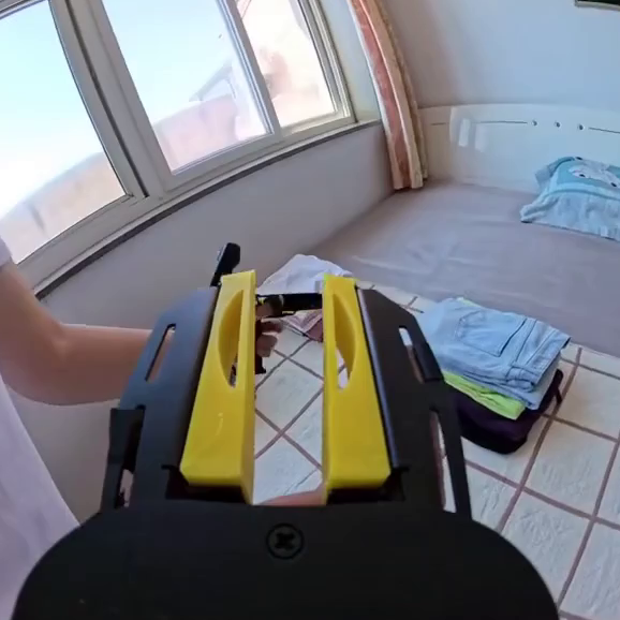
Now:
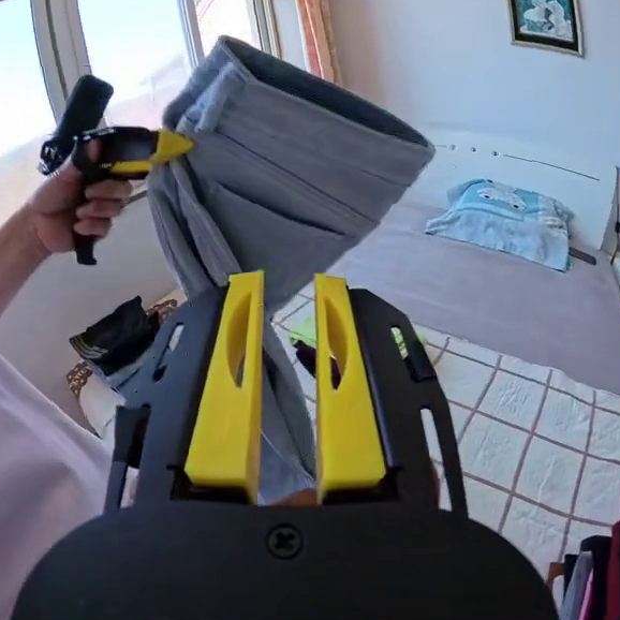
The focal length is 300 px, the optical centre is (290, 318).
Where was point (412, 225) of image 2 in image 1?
[506, 214]
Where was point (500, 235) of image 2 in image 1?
[603, 219]
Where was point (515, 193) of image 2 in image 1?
[609, 170]
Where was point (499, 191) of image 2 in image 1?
[592, 169]
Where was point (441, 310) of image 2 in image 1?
[559, 312]
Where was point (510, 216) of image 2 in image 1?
[610, 196]
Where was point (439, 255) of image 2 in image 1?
[542, 246]
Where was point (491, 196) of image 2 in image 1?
[586, 175]
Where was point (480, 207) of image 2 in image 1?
[577, 188]
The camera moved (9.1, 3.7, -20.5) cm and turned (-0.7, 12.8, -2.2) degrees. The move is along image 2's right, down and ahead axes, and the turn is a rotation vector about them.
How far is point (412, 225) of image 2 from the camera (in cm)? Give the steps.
Same point in image 1: (506, 214)
Lens distortion: too large to triangulate
Estimated depth ≈ 180.8 cm
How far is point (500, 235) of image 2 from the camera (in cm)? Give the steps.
Same point in image 1: (603, 219)
Lens distortion: too large to triangulate
Estimated depth ≈ 144.1 cm
